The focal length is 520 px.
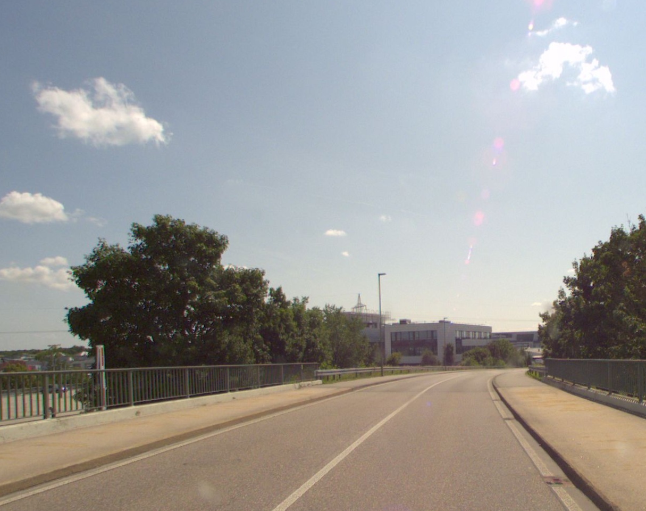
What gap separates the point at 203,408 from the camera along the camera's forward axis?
15.0 m

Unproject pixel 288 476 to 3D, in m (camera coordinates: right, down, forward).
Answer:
(-0.46, 2.78, 6.51)

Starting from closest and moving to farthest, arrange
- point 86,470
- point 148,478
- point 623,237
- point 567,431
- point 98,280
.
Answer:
point 148,478
point 86,470
point 567,431
point 623,237
point 98,280

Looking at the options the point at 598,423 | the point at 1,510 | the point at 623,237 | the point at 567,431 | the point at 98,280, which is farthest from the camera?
the point at 98,280

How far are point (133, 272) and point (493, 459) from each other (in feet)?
69.4

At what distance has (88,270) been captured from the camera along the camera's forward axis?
25607mm

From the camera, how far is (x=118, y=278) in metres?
27.5

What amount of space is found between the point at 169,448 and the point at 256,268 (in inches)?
716

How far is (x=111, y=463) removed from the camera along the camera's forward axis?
793 centimetres

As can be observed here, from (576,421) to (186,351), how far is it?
1758 centimetres

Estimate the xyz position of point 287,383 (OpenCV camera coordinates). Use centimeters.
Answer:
(-178, 645, 2674)

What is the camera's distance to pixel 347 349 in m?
41.4

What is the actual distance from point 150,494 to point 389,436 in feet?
15.5

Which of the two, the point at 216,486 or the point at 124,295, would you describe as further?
the point at 124,295

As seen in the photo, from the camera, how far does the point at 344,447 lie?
27.4 ft

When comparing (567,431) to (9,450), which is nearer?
(567,431)

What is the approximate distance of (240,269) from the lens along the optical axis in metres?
28.6

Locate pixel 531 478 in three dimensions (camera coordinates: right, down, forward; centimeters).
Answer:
(255, 269, 569)

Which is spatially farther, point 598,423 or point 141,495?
point 598,423

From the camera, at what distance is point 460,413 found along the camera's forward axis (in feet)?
41.7

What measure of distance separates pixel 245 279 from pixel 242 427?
52.7 feet

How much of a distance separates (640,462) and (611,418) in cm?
429

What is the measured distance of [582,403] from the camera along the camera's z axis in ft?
40.9
